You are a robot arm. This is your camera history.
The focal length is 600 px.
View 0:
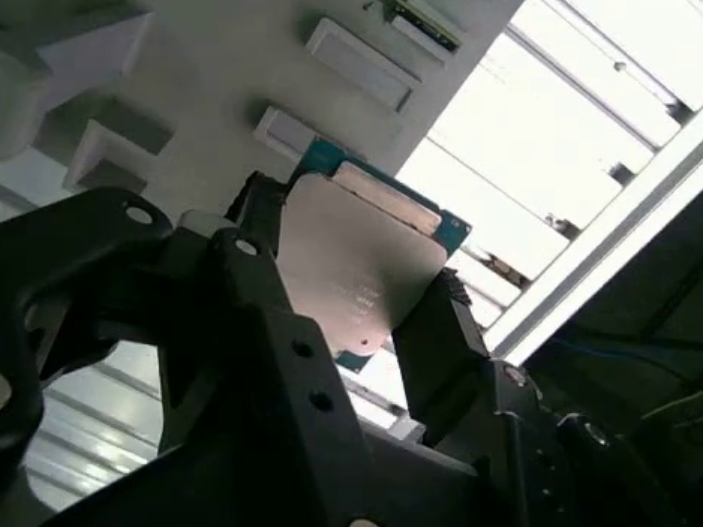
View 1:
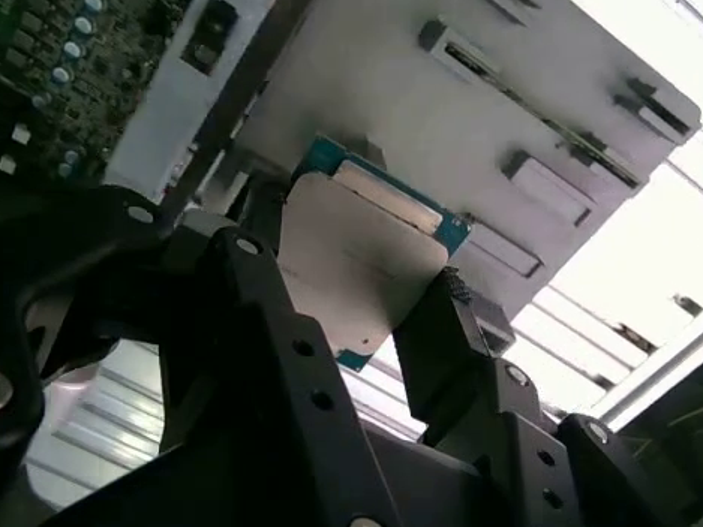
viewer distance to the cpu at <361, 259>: 15.0 cm
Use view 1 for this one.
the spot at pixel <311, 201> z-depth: 14.1 cm
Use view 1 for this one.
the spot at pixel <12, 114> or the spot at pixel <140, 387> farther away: The spot at pixel <140, 387>
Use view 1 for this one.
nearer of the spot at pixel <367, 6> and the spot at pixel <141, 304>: The spot at pixel <141, 304>
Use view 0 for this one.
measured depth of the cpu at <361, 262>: 14.9 cm
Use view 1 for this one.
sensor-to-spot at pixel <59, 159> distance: 33.0 cm
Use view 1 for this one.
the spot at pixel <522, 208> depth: 36.3 cm
